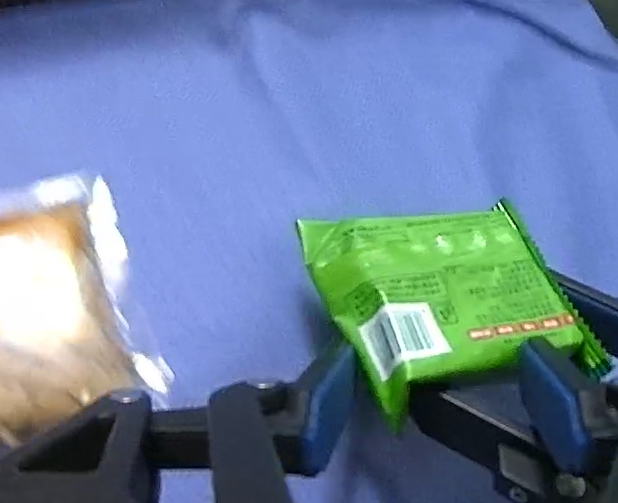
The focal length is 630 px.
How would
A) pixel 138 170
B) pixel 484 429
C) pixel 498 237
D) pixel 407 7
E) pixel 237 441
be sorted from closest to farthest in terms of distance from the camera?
pixel 237 441 < pixel 484 429 < pixel 498 237 < pixel 138 170 < pixel 407 7

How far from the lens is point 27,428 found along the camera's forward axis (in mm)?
149

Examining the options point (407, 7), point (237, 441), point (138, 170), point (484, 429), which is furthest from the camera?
point (407, 7)

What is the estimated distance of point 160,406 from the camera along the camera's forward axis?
6.61 inches

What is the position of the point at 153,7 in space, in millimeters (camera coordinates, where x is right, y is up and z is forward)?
(-73, 105, 258)

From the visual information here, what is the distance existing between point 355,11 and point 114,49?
132mm

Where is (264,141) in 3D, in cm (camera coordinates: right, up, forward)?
(-1.8, 4.1, 23.8)

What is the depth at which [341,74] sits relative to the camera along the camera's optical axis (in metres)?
0.275

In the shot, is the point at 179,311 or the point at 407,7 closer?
the point at 179,311

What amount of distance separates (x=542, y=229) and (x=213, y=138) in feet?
0.465

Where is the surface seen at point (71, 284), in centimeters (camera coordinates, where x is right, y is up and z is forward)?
(-7.0, -1.0, 17.4)

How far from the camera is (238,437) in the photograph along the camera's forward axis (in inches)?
3.48

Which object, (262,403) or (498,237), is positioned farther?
(498,237)

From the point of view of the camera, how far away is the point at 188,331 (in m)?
0.184

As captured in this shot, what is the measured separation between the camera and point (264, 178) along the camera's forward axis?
22.8cm

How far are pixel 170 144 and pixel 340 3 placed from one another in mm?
135

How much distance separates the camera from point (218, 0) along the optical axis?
0.882 feet

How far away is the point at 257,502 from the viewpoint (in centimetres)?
7.1

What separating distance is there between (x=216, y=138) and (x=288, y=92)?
43 millimetres

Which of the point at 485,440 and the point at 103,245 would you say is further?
the point at 103,245

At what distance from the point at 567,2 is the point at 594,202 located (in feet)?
0.703

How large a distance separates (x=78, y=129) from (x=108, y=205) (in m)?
0.036

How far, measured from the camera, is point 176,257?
198 millimetres
